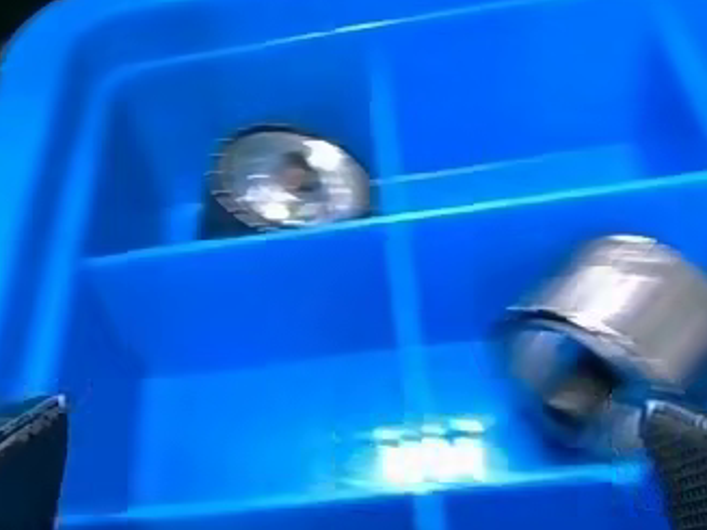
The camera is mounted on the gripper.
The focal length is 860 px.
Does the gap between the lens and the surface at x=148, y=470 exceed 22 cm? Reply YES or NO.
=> NO
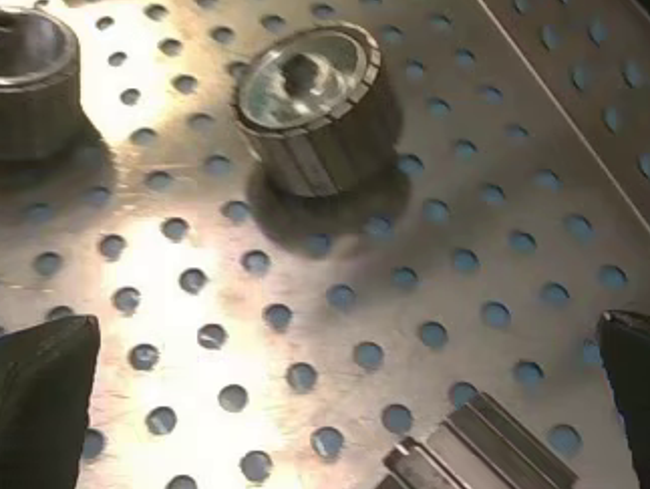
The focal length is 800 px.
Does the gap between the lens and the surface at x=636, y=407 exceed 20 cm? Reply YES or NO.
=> NO
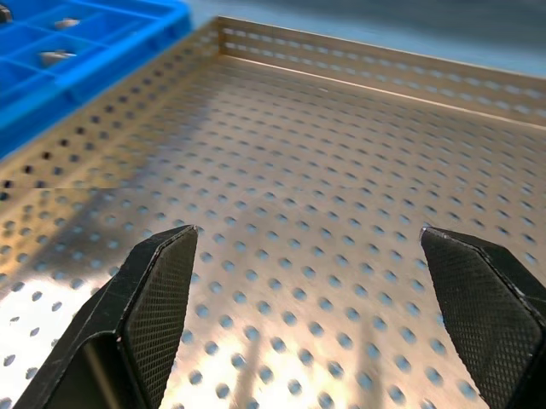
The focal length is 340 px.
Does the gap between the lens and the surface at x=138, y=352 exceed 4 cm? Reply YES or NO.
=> YES
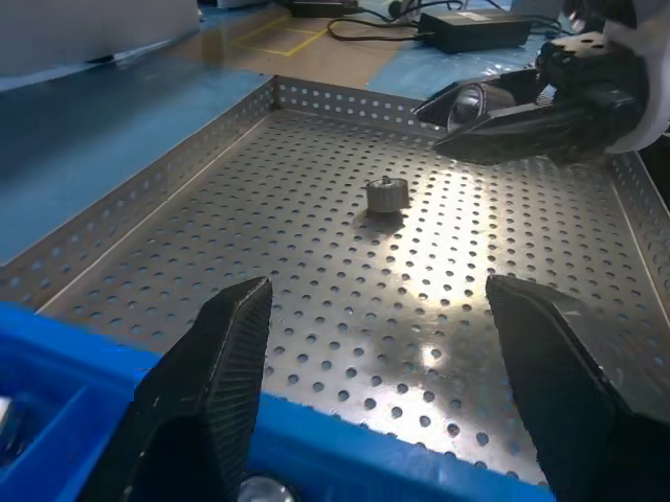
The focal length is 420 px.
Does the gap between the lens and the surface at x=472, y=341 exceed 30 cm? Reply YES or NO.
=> NO
